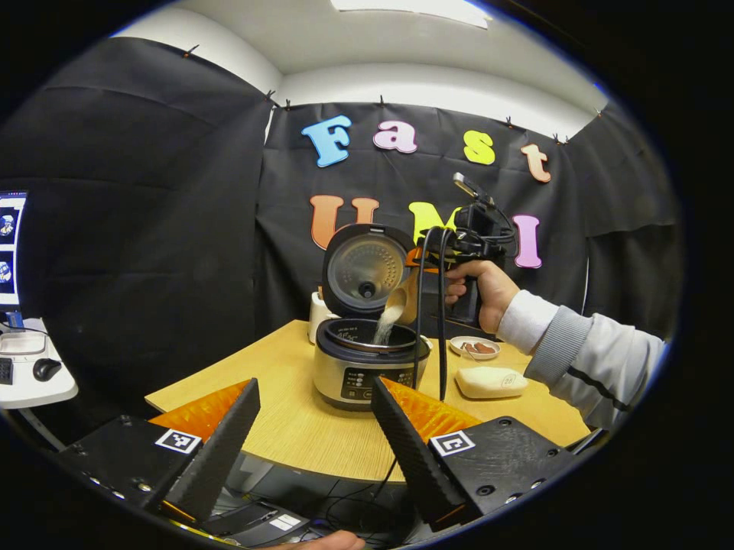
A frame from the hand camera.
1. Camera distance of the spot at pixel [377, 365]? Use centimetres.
36.9 cm.
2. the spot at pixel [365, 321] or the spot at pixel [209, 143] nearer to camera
The spot at pixel [365, 321].
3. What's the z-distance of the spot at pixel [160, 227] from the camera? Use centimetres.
58.8 cm.
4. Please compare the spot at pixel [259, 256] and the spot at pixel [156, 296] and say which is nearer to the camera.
The spot at pixel [156, 296].
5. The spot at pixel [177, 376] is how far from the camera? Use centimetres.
65.3 cm.
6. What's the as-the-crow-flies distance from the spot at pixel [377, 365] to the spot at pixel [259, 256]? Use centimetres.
86.8 cm.
